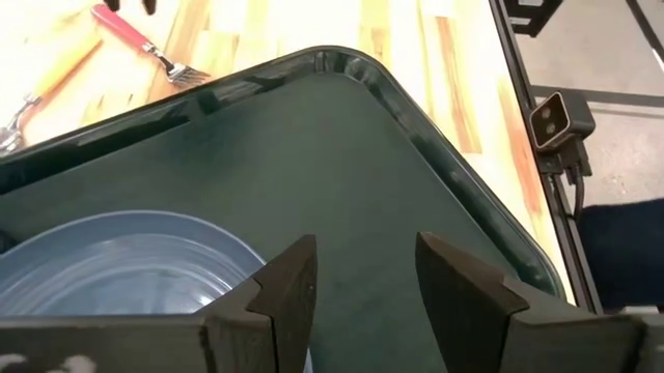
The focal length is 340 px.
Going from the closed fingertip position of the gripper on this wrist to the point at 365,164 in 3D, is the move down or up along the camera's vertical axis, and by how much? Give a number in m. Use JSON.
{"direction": "up", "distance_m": 0.044}

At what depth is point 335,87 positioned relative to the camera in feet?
1.189

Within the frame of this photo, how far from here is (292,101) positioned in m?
0.349

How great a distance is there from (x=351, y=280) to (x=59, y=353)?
0.805 feet

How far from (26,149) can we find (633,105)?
215.5 centimetres

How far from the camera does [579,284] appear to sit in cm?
28.4

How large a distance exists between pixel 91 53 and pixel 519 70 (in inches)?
19.11

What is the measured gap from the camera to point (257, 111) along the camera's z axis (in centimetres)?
33.9

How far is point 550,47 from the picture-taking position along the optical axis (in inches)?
67.67

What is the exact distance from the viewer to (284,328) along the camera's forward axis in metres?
0.064

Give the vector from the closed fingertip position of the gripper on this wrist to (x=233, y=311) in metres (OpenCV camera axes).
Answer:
(-0.028, 0.002, -0.050)

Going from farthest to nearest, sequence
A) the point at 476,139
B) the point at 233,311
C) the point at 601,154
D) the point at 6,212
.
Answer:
the point at 601,154
the point at 476,139
the point at 6,212
the point at 233,311

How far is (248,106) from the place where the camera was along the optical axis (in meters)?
0.341

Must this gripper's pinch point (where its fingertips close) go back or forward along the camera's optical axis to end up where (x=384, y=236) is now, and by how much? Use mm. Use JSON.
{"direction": "forward", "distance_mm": 181}

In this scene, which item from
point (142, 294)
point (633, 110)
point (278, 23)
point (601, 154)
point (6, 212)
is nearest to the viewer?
point (142, 294)

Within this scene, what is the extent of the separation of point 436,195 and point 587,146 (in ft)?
4.978

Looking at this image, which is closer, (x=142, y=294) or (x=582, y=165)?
(x=142, y=294)

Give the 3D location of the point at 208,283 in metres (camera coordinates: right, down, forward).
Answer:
(-0.096, 0.071, 0.253)

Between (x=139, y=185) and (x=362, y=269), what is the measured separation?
0.206 m

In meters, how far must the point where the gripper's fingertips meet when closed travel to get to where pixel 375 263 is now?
0.176

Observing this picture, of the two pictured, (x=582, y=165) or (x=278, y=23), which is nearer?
(x=582, y=165)

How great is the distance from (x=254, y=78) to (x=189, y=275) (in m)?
0.200

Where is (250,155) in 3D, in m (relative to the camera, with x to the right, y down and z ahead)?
(-0.080, -0.032, 0.316)

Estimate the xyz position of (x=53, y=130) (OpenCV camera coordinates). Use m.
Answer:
(-0.265, -0.056, 0.313)

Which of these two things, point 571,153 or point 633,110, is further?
point 633,110

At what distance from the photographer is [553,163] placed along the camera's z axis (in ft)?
1.079

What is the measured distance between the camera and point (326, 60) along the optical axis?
1.193 ft
